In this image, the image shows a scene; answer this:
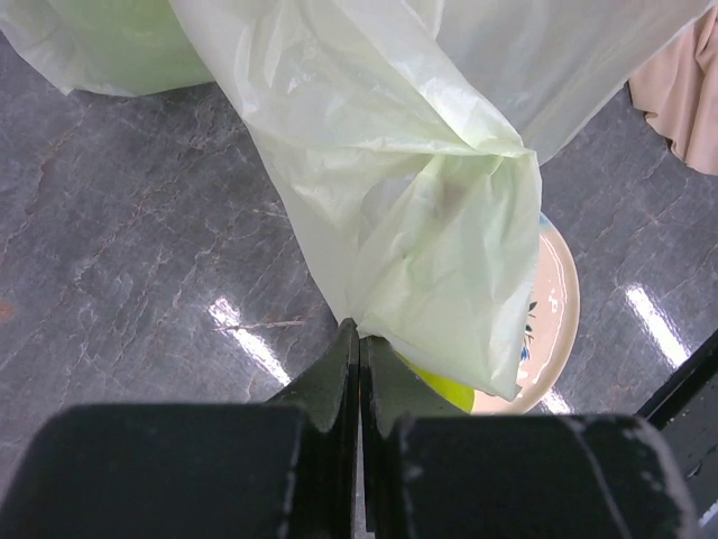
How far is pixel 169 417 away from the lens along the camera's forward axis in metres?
0.033

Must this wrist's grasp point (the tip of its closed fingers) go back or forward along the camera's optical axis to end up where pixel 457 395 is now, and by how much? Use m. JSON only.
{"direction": "forward", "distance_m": 0.144}

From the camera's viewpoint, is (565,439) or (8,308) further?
(8,308)

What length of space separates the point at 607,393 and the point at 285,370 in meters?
0.302

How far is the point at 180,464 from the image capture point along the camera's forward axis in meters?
0.031

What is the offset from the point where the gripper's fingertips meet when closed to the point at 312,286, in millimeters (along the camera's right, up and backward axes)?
(-39, 6, -186)

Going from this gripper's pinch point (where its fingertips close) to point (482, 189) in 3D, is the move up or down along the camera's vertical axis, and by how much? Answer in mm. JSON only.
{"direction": "up", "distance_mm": 42}

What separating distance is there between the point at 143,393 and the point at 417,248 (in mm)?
277

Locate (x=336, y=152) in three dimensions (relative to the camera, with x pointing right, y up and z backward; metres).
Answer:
(-0.009, 0.038, -0.142)

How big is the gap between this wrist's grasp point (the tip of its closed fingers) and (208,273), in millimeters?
202

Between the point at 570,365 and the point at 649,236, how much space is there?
0.139 m

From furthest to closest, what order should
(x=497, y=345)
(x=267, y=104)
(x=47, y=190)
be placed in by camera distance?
1. (x=47, y=190)
2. (x=267, y=104)
3. (x=497, y=345)

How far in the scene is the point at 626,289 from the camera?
0.402 meters

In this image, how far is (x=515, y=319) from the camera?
11.6cm

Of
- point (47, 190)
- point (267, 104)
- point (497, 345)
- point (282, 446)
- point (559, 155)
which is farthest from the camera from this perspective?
point (559, 155)

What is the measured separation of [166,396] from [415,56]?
296mm

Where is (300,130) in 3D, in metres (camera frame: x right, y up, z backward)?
(-0.021, 0.046, -0.143)

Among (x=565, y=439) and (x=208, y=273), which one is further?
(x=208, y=273)

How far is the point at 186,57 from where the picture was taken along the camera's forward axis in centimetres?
28.4

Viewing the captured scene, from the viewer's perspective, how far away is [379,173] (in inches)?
5.60

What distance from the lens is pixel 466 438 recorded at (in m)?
0.032

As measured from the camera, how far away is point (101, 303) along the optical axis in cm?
30.3

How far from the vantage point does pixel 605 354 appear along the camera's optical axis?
405mm

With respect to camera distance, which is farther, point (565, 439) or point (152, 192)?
point (152, 192)

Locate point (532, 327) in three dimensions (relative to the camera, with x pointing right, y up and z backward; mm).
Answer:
(142, -48, -374)

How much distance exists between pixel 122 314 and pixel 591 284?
0.384m
